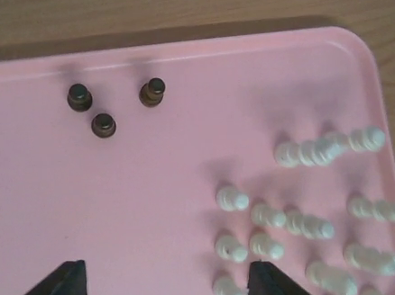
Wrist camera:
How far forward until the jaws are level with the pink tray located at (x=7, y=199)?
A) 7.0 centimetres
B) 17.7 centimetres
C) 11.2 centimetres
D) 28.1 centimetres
C)
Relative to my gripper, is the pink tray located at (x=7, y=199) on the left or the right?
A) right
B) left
B)
